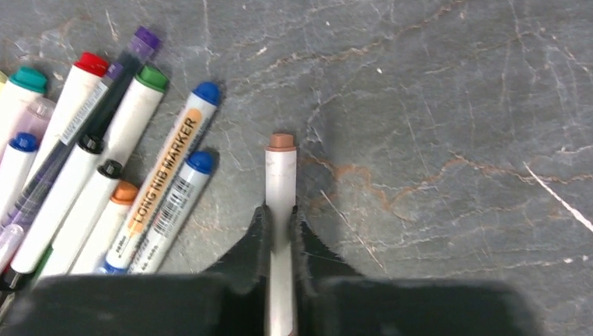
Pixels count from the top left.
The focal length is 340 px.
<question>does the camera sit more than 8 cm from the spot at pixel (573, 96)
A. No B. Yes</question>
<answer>B. Yes</answer>
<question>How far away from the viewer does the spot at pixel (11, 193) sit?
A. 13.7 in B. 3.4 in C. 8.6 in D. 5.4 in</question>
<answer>D. 5.4 in</answer>
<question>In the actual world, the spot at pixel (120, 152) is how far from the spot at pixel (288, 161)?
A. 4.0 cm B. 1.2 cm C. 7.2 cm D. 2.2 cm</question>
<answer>C. 7.2 cm</answer>
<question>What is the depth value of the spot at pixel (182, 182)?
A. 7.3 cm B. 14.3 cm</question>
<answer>B. 14.3 cm</answer>
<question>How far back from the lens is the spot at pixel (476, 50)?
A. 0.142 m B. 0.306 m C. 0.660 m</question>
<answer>A. 0.142 m</answer>
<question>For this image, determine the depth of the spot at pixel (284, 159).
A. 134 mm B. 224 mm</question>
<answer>A. 134 mm</answer>
